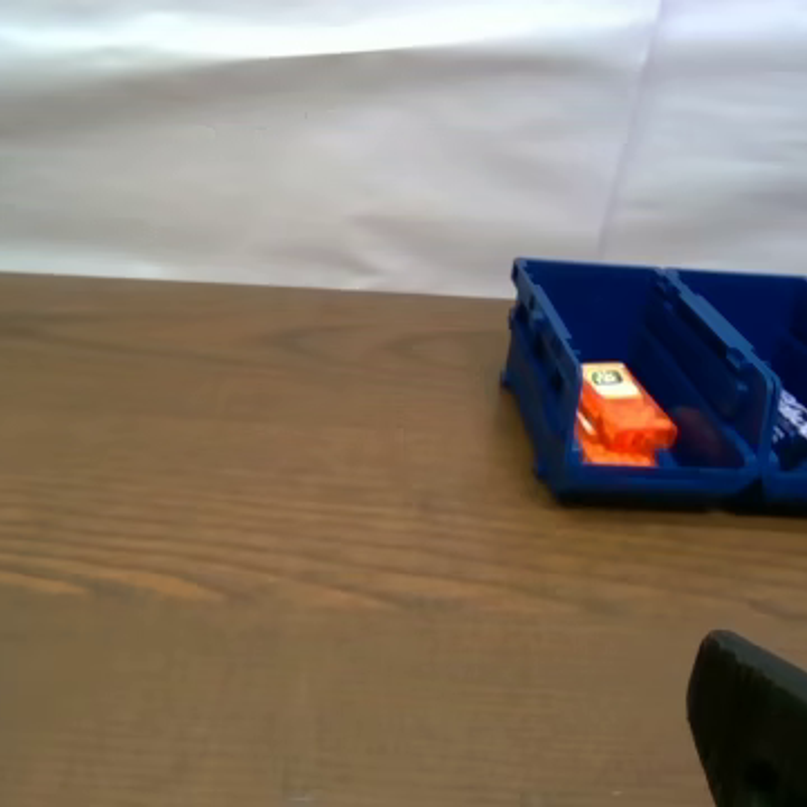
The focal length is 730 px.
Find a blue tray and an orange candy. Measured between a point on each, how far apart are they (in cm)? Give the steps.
Blue tray: pixel (554, 384), depth ≈ 39.6 cm
Orange candy: pixel (624, 420), depth ≈ 38.5 cm
Difference across the image ≈ 3.9 cm
Depth difference = 39.6 - 38.5 = 1.1 cm
Total distance = √(difference across the image² + depth difference²) = √(3.9² + 1.1²) = 4.1 cm
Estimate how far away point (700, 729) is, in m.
0.090
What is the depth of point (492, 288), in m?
0.612
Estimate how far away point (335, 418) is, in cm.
45.2
